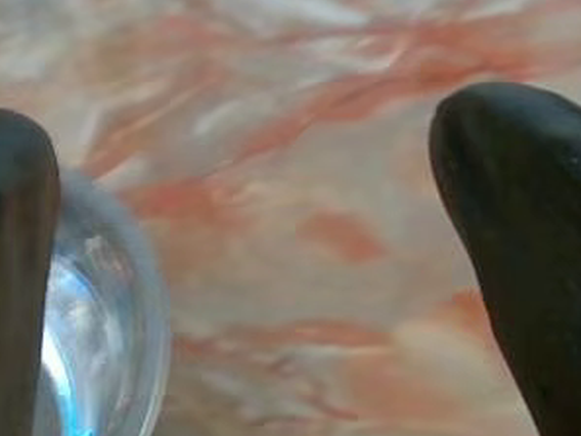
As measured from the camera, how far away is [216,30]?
1.279 ft

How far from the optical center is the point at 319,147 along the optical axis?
0.986 ft

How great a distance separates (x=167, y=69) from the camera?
356 mm

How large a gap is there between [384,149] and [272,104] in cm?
5.6

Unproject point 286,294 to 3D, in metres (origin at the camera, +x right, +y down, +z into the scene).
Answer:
(-0.002, 0.022, 0.237)

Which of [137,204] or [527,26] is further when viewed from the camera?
[527,26]

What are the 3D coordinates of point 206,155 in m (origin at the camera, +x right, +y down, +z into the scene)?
(-0.033, -0.024, 0.298)

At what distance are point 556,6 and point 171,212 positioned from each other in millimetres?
237

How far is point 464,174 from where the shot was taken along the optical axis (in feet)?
0.33

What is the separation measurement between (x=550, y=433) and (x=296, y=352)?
135 millimetres

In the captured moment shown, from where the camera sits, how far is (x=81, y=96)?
0.34 metres

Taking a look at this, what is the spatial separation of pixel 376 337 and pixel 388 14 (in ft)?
0.72

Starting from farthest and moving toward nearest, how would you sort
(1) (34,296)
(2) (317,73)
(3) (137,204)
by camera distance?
(2) (317,73) > (3) (137,204) > (1) (34,296)

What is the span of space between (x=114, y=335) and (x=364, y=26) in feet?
0.79

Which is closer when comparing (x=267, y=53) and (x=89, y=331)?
(x=89, y=331)

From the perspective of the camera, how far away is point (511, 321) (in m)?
0.09

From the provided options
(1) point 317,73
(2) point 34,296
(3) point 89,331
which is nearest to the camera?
(2) point 34,296

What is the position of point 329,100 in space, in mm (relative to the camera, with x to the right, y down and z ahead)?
(15, -49, 329)

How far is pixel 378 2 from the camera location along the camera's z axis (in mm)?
409

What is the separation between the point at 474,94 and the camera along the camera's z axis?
0.10 metres

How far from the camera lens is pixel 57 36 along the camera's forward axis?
39.0cm

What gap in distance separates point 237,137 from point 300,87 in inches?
1.84

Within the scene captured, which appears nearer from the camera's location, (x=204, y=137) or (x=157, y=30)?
(x=204, y=137)
